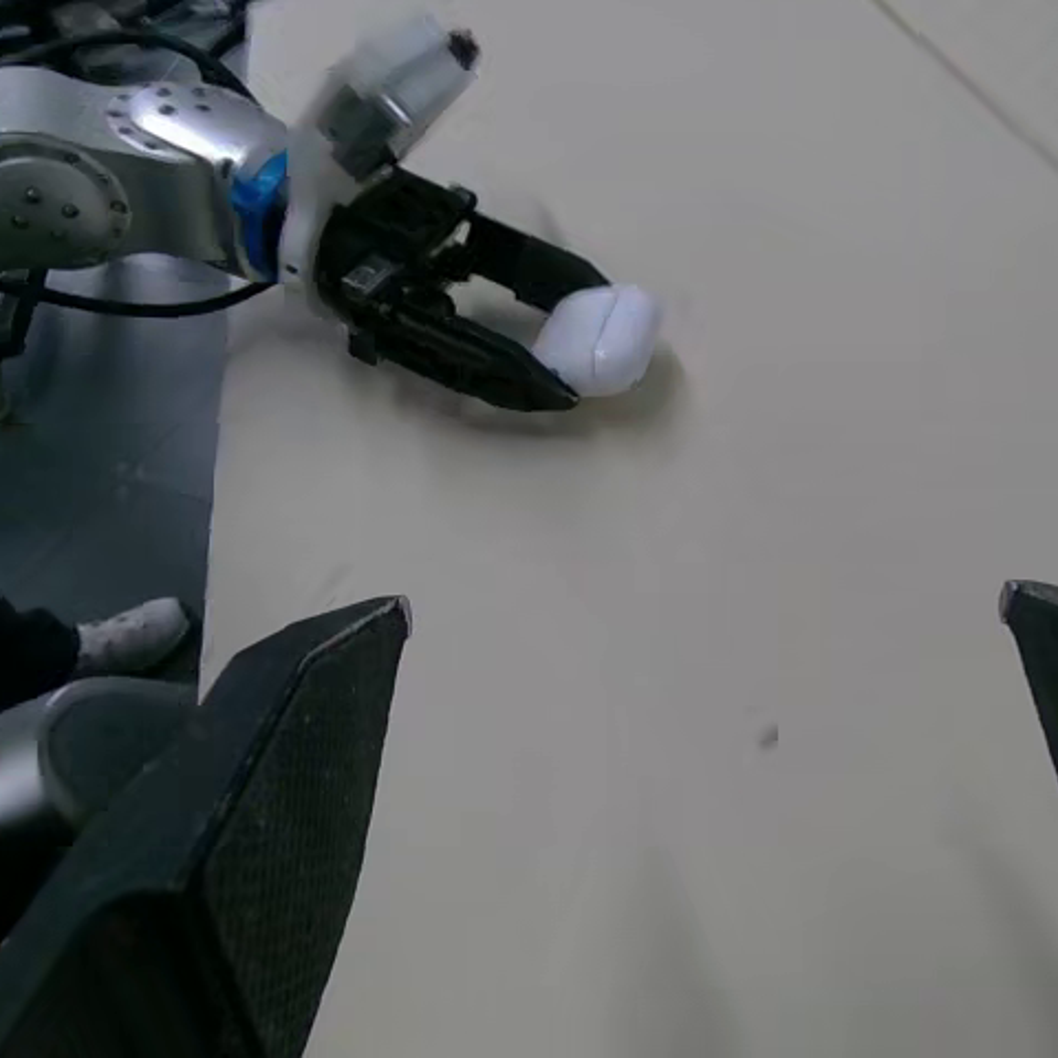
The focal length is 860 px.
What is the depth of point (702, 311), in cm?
35.2
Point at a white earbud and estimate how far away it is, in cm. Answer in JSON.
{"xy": [596, 342], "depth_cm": 30.6}
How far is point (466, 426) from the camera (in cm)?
32.8
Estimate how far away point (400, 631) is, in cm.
10.1
